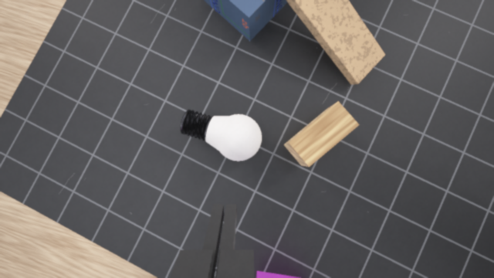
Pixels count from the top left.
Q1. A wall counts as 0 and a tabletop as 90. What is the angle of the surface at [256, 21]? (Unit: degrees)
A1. 0°

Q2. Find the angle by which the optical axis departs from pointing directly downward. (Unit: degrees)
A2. 5°

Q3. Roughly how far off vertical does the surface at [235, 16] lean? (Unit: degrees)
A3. 0°

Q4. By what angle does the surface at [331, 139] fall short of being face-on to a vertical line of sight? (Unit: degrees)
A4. 0°

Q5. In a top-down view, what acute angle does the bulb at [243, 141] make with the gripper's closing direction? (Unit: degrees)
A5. 17°

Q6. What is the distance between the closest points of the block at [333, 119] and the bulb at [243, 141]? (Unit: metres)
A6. 0.024 meters

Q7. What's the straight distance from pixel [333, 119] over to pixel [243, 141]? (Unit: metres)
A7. 0.083 meters

